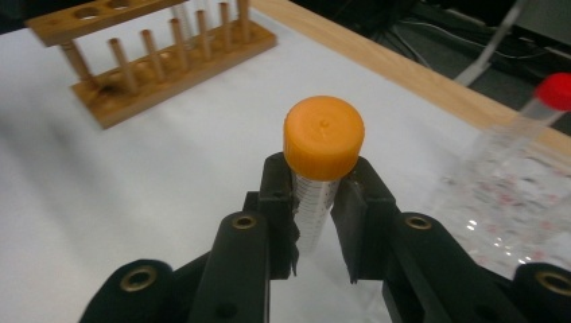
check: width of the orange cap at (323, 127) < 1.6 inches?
yep
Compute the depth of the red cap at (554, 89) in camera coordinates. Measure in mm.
162 millimeters
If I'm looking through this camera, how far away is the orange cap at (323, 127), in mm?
65 millimeters
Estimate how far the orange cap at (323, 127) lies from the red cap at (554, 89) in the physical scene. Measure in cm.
17 centimeters
